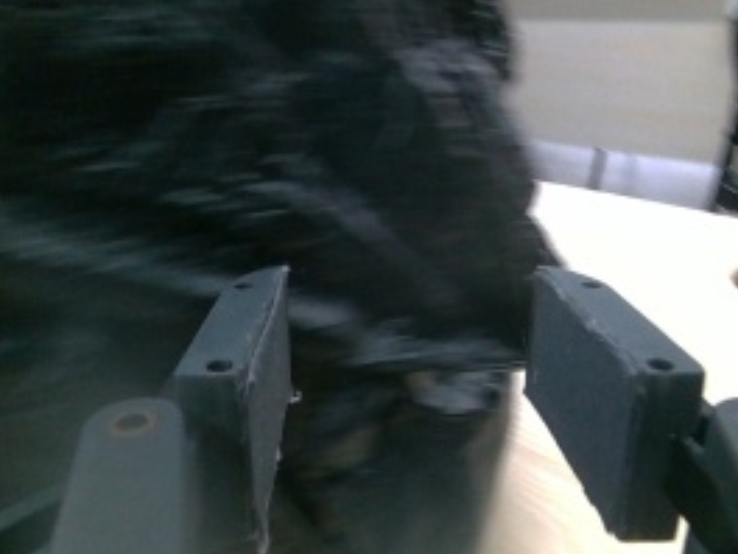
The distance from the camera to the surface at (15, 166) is 11 cm.
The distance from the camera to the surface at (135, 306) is 11 cm.
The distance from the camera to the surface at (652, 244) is 48 cm.
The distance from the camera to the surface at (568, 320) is 9 cm.
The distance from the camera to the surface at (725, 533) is 6 cm.
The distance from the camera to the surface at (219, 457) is 7 cm.
